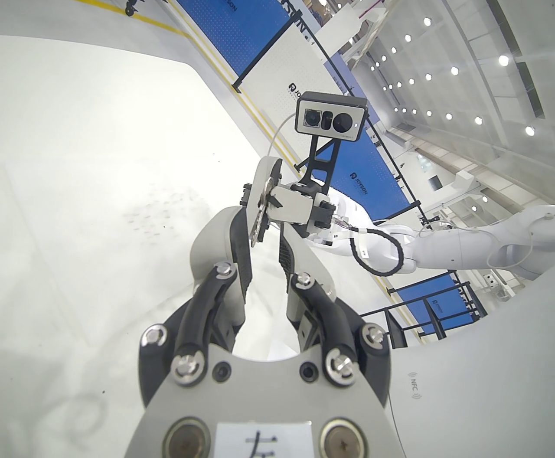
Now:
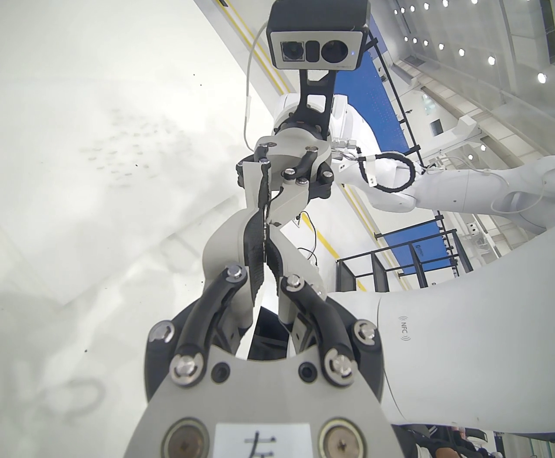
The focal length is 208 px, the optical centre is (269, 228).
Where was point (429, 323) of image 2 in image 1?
[438, 378]
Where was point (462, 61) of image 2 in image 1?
[451, 124]
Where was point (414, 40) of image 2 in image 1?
[404, 110]
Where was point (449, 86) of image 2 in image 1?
[442, 146]
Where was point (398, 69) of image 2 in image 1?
[391, 135]
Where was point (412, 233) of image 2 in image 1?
[427, 287]
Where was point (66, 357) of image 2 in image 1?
[86, 394]
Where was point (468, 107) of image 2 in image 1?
[463, 163]
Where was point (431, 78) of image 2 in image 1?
[423, 140]
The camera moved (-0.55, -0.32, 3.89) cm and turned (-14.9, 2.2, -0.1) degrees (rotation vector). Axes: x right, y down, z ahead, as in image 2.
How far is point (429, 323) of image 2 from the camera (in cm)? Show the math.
Same point in image 1: (438, 378)
Lens distortion: too large to triangulate
Estimated depth ≈ 29.5 cm
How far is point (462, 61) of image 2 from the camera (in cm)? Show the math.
Same point in image 1: (451, 124)
Lens distortion: too large to triangulate
Estimated depth ≈ 429.9 cm
